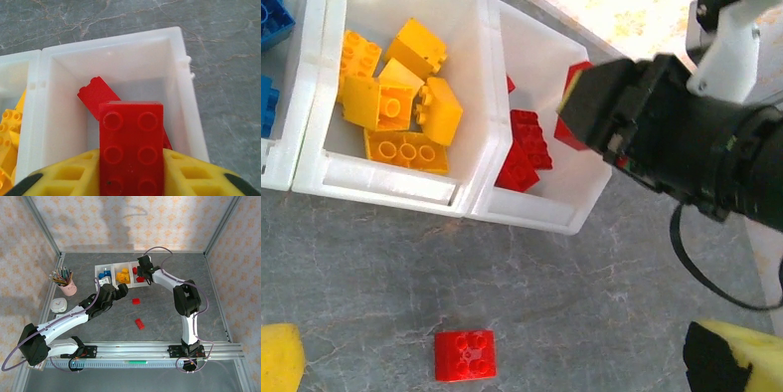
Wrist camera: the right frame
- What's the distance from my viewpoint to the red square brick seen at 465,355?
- around 267 millimeters
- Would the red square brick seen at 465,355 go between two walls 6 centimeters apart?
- yep
